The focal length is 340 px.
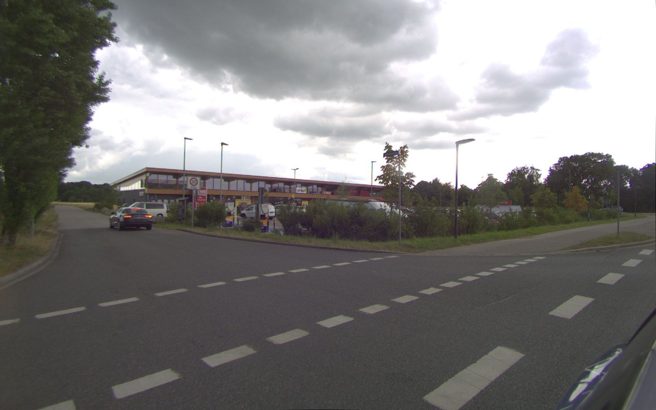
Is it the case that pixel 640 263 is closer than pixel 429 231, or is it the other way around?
pixel 640 263

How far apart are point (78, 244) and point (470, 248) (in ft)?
49.2

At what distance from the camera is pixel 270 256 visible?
10.1 m

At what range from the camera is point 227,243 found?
1392 centimetres

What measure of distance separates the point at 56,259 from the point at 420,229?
14.6 metres

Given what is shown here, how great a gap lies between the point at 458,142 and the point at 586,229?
14258mm

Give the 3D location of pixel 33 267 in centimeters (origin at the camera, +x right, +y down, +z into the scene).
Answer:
(-714, 157, 835)

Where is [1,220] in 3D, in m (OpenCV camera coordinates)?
(-9.84, 0.57, 10.37)

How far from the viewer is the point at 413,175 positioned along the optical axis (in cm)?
1839

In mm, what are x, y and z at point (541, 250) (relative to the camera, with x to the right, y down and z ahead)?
(7052, 1557, 10980)

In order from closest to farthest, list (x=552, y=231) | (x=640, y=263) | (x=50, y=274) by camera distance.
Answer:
(x=50, y=274), (x=640, y=263), (x=552, y=231)

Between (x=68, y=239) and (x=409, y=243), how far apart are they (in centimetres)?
1457

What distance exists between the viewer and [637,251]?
10.5 metres

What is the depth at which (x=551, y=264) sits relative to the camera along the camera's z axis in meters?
8.26

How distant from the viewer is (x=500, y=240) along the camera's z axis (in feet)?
47.7

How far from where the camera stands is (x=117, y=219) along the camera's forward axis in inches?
821

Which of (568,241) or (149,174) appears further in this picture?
(149,174)

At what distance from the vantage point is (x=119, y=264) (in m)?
8.91

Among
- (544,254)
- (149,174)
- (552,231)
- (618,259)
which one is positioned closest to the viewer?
(618,259)

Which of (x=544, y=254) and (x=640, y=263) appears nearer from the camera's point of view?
(x=640, y=263)

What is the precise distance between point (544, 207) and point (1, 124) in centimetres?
3919

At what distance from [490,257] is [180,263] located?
28.3 ft

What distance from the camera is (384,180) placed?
60.0 feet
